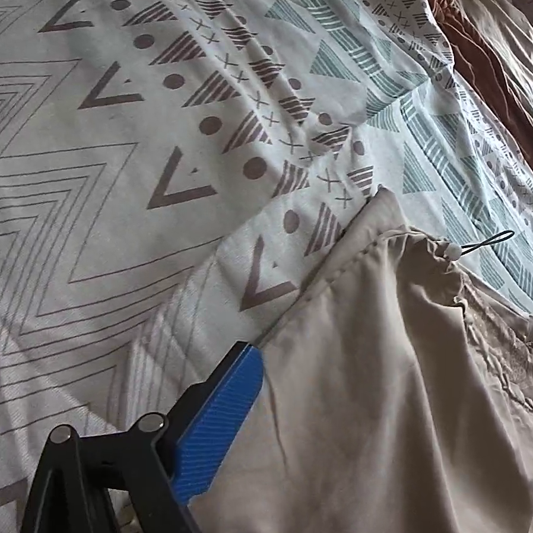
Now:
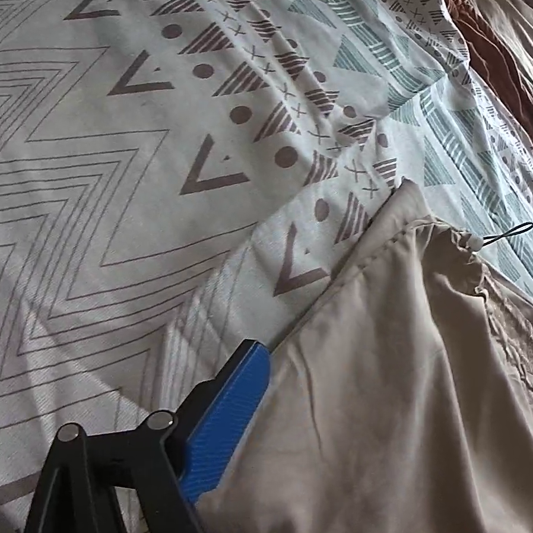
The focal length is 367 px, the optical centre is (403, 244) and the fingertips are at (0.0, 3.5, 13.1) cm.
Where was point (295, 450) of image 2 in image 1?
[259, 467]
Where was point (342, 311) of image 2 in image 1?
[308, 326]
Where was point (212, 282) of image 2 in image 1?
[176, 299]
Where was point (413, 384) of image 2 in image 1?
[382, 400]
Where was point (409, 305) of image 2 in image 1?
[379, 319]
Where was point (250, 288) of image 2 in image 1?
[215, 304]
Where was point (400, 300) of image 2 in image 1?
[369, 313]
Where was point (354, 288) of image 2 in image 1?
[320, 303]
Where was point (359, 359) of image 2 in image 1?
[325, 374]
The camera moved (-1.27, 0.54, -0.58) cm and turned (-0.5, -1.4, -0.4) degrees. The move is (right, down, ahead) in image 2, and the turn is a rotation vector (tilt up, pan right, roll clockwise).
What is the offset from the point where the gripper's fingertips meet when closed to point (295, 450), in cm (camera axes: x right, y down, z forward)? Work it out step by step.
Match in image 1: (259, 467)
Lens distortion: too large to triangulate
Depth ≈ 14.2 cm
Right of the camera ≈ -4.9 cm
Down from the camera ≈ 9.3 cm
From the fingertips = (right, down, depth) - fingertips = (-4.9, 9.3, 14.2) - (0.0, 3.5, 13.1) = (-4.9, 5.8, 1.1) cm
Is that point where the fingertips would close? no
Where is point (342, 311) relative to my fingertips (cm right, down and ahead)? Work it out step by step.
Match in image 1: (308, 326)
Lens distortion: too large to triangulate
Depth ≈ 19.8 cm
Right of the camera = (x - centre x) * depth / focal length = (342 - 403) * 19.8 / 367 = -3.3 cm
Down from the camera = (y - centre y) * depth / focal length = (311 - 244) * 19.8 / 367 = 3.6 cm
From the fingertips = (right, down, depth) - fingertips = (-3.3, 3.6, 19.8) - (0.0, 3.5, 13.1) = (-3.3, 0.1, 6.7) cm
Is that point where the fingertips would close? no
